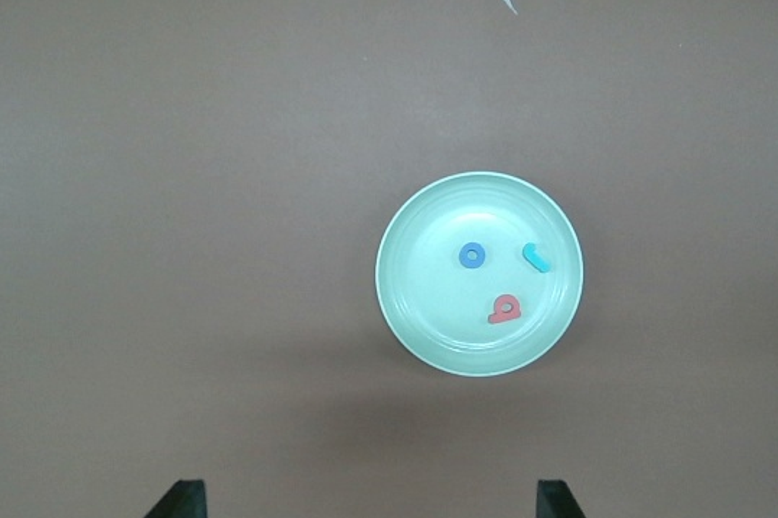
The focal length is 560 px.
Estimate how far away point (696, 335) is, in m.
0.562
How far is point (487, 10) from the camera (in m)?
0.531
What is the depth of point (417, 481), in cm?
58.6
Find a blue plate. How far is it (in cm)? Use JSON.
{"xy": [479, 263], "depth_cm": 55.0}
